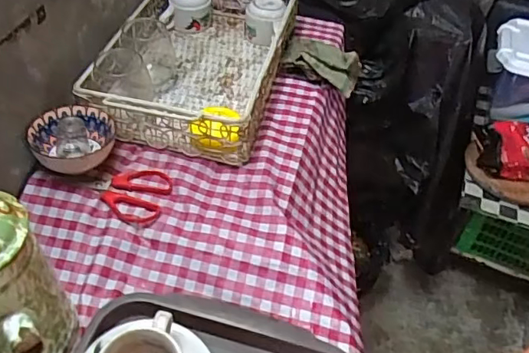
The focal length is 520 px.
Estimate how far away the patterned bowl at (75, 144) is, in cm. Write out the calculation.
Edge pixels: (25, 140), (115, 140)
True span ≈ 11.8 cm
Span in pixels = 115 − 25 = 90 px
Distance from the camera = focal length × true span / span in pixels = 520 × 11.8 / 90 = 68.2 cm
